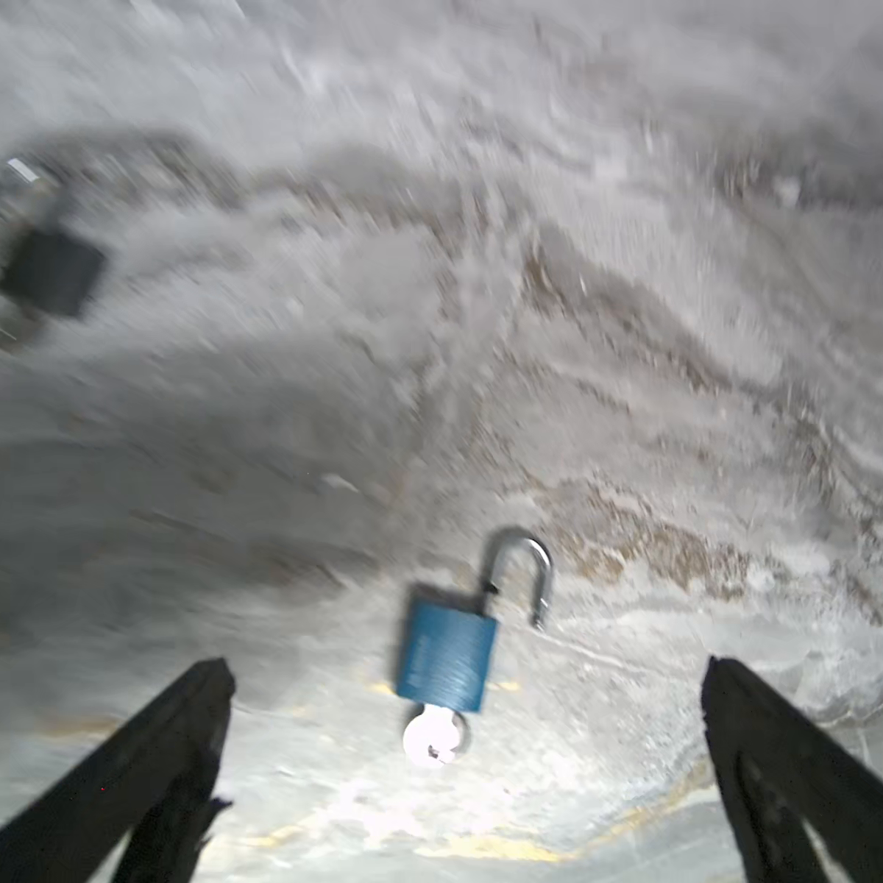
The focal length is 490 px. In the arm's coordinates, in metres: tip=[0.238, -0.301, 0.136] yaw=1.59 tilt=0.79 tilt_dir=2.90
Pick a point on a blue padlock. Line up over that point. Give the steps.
Blue padlock: pixel (449, 636)
Spot straight below the gripper: (391, 629)
Error right in the image ≈ 0.022 m
Error up in the image ≈ -0.001 m
Image right, in the arm's axes = (cos(yaw), sin(yaw)) = (cos(1.59), sin(1.59)) = (-0.019, 1.000)
Image up, in the arm's axes = (-sin(yaw), cos(yaw)) = (-1.000, -0.019)
Move = error right × image right + error up × image up = 0.022 × (-0.019, 1.000) + (-0.001) × (-1.000, -0.019) = (0.001, 0.022) m
Target = tip + move = (0.238, -0.301) + (0.001, 0.022) = (0.239, -0.279) m
Distance to move = √(0.001² + 0.022²) = 0.022 m
Lined up to begin with (within 0.02 m)? 0.022 ≥ 0.02, so no
